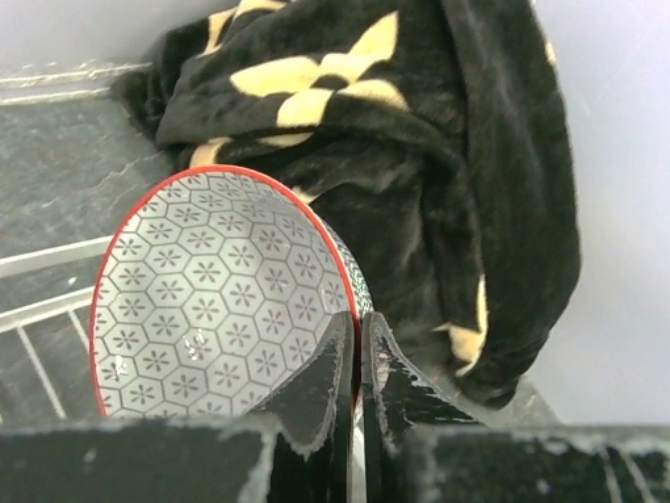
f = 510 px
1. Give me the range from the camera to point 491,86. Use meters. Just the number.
0.352
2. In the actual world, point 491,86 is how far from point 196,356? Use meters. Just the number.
0.274
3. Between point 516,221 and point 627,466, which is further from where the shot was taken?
point 516,221
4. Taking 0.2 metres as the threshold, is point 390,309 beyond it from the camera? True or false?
true
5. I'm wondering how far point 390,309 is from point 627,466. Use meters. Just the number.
0.343
